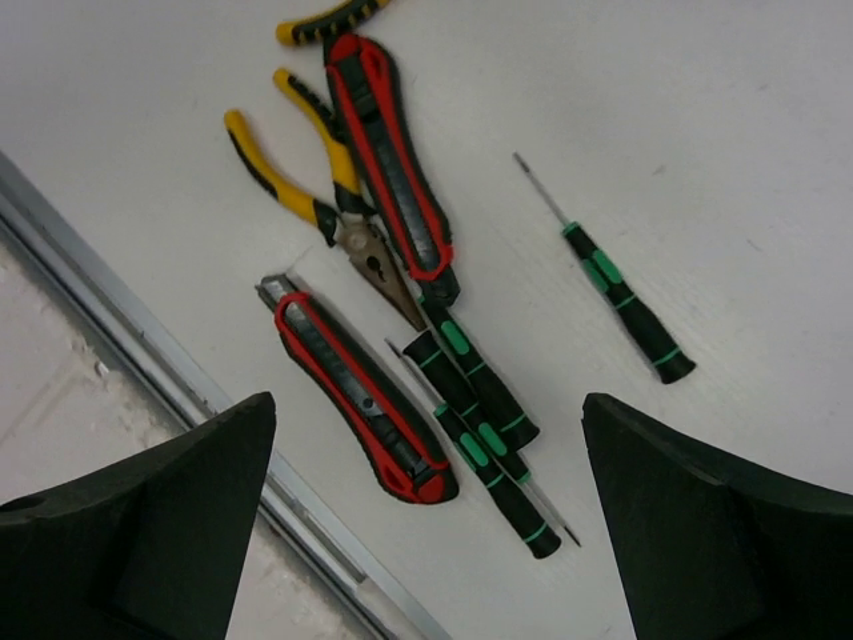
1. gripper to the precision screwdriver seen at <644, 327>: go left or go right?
It's right for the precision screwdriver seen at <644, 327>.
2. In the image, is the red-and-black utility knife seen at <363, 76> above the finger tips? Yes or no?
Yes.
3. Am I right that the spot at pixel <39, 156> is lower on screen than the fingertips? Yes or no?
No.
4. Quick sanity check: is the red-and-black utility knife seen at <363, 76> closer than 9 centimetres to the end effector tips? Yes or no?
No.
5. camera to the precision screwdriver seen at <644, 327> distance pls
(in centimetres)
Roughly 26.6 centimetres.
